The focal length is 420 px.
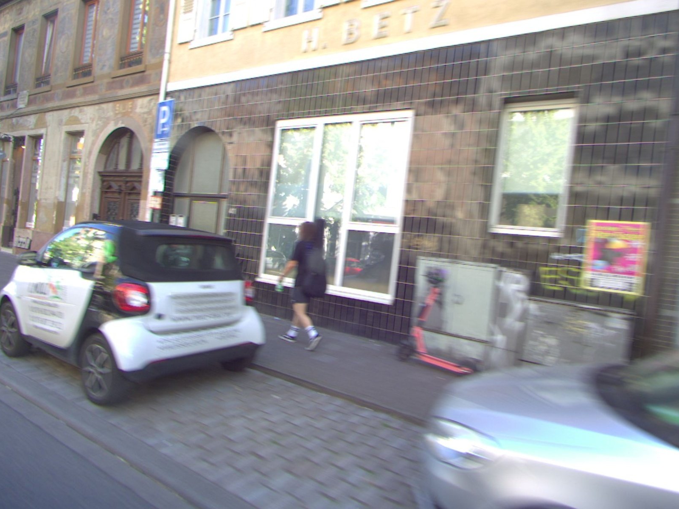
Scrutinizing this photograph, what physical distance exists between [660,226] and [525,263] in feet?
5.06

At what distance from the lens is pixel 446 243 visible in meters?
6.16

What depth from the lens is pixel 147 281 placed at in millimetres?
3726

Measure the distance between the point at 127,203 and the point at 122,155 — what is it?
1357 mm

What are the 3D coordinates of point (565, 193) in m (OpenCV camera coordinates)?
(3.04, -0.79, 5.47)

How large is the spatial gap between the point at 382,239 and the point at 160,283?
3.85 m

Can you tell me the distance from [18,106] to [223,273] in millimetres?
15250

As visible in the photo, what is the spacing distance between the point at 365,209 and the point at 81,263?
4.29 m

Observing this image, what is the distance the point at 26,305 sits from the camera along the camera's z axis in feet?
14.5

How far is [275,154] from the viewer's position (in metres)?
8.26

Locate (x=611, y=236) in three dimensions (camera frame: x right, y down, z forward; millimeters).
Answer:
(3362, -213, 4967)

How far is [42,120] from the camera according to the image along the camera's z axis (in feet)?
45.7

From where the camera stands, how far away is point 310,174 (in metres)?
7.87

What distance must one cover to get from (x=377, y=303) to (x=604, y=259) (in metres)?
3.26

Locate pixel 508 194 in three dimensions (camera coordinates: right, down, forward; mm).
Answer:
(2424, -821, 5876)

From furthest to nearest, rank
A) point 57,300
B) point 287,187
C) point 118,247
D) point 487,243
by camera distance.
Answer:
point 287,187
point 487,243
point 57,300
point 118,247

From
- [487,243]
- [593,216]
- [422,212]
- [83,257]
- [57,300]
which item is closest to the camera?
[57,300]

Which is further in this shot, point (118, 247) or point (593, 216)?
point (593, 216)

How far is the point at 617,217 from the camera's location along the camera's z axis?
4.92 meters

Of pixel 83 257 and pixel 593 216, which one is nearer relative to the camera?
pixel 83 257

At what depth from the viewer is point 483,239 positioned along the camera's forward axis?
230 inches

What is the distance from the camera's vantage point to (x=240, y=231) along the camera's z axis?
8.59 metres

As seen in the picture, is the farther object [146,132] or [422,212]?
[146,132]
